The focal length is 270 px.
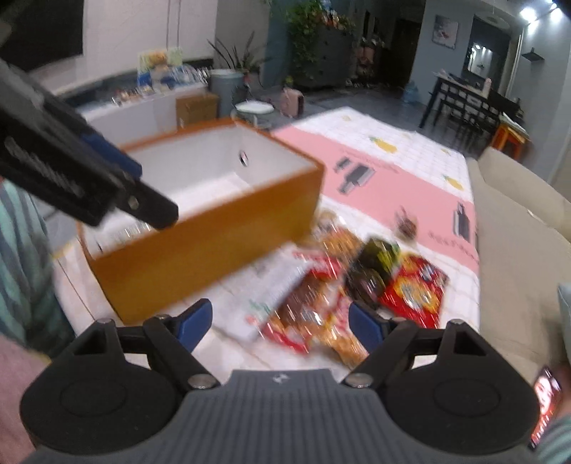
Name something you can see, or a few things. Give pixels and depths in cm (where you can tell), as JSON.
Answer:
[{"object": "white packet", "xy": [271, 296], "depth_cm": 30.1}, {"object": "orange bag", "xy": [321, 321]}]

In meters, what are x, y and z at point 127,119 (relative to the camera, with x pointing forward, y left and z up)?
(1.327, 0.930, 0.745)

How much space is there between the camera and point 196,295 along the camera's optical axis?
31.5cm

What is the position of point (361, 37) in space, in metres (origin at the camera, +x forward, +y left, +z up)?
(3.716, -1.526, 3.761)

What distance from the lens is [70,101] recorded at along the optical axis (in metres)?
1.13

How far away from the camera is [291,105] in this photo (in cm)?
204.7

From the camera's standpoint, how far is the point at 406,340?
0.244ft

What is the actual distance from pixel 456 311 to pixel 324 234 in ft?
0.78

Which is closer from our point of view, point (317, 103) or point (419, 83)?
point (317, 103)

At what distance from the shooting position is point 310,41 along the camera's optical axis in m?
2.41

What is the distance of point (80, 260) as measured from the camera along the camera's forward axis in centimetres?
31.5

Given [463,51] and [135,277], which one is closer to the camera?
[135,277]

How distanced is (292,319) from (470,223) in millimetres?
492

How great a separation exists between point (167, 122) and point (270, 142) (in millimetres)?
1539

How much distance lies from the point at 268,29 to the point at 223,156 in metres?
2.60

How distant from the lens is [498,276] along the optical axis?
0.40 m

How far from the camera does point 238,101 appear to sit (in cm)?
175.4

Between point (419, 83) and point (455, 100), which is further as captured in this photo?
point (419, 83)
